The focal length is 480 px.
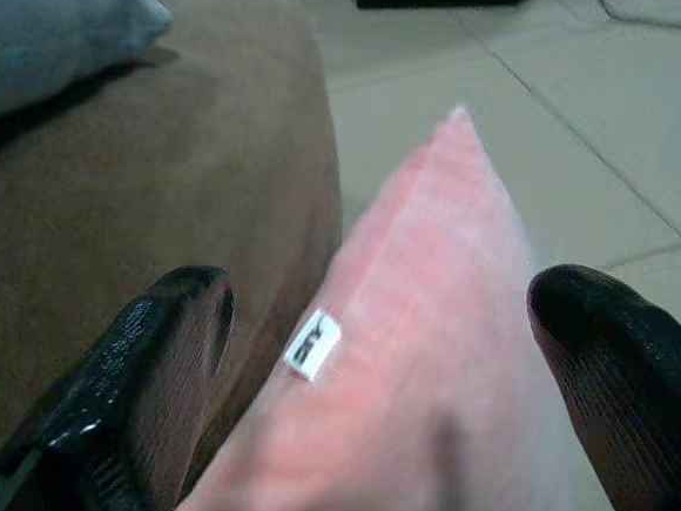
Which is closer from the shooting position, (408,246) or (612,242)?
(408,246)

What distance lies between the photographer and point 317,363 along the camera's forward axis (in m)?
0.187

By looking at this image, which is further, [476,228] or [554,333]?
[476,228]

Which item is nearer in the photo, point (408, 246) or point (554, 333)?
point (554, 333)

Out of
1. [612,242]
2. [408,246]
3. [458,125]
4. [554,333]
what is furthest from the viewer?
[612,242]

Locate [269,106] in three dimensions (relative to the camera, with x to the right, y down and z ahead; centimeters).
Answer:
(-4.0, -8.5, 27.2)

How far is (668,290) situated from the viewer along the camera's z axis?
0.593 m

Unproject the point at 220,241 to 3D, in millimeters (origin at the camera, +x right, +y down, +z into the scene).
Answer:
(-52, -6, 208)

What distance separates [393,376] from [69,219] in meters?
0.138

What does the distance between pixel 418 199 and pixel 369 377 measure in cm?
11.8

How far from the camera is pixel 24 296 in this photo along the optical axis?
0.552 ft

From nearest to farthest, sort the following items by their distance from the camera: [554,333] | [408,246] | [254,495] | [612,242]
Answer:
[554,333] → [254,495] → [408,246] → [612,242]

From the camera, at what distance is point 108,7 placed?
230 mm

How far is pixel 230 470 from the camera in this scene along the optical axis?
0.539 feet

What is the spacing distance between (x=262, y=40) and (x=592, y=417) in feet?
0.981

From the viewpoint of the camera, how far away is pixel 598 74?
2.974ft

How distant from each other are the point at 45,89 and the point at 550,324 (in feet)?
0.769

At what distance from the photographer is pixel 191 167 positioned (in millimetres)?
220

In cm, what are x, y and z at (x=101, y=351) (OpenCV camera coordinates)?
(-3.4, 1.4, 6.9)

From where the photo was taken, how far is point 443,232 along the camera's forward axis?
0.824 ft

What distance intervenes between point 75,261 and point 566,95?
91.3 cm

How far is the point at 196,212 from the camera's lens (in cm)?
20.9

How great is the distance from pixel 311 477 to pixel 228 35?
259 mm
